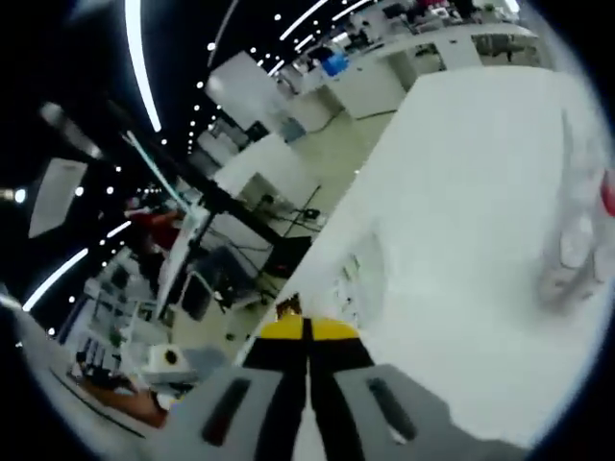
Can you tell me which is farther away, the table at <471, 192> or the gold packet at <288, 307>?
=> the gold packet
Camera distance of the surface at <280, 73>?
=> The camera is 363.8 cm from the surface at <280, 73>.
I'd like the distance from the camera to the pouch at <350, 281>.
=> The pouch at <350, 281> sits about 28.5 cm away.
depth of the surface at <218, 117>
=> Close to 391.2 cm.
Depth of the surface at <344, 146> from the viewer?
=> Approximately 229.7 cm.
